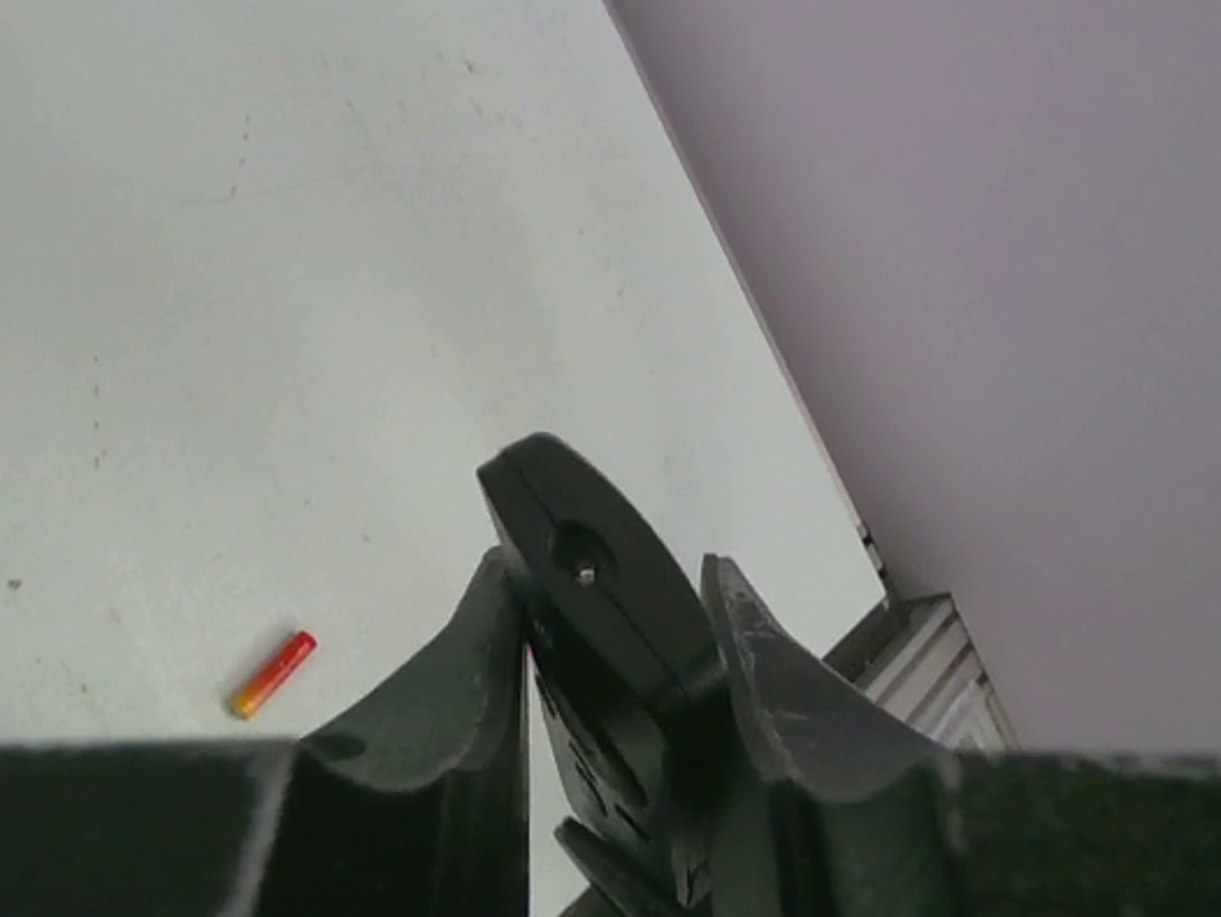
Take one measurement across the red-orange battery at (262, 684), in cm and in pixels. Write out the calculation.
Actual size ≈ 4.3 cm
Endpoints: (236, 713), (309, 636)
Size in the image = √((309 - 236)² + (713 - 636)²) = 106 px
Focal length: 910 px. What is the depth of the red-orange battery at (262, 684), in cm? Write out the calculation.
Depth = focal length · actual size / size in the image = 910 · 4.3 / 106 = 36.9 cm
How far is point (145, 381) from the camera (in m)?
0.397
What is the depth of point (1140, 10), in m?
0.551
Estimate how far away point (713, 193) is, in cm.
77.9
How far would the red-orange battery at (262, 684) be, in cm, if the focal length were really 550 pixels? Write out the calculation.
Depth = focal length · actual size / size in the image = 550 · 4.3 / 106 = 22.3 cm
